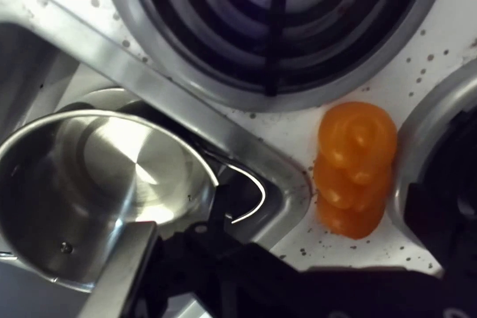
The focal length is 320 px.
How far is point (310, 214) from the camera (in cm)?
18.7
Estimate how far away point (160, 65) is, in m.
0.134
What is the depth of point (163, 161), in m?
0.231
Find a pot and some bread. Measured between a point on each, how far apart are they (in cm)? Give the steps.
Pot: pixel (101, 185), depth: about 23.8 cm
Bread: pixel (353, 170), depth: about 14.7 cm
Offset across the image: about 16.1 cm
Depth offset = 23.8 - 14.7 = 9.1 cm
Straight-line distance = sqrt(offset across the image^2 + depth offset^2) = sqrt(16.1^2 + 9.1^2) = 18.5 cm
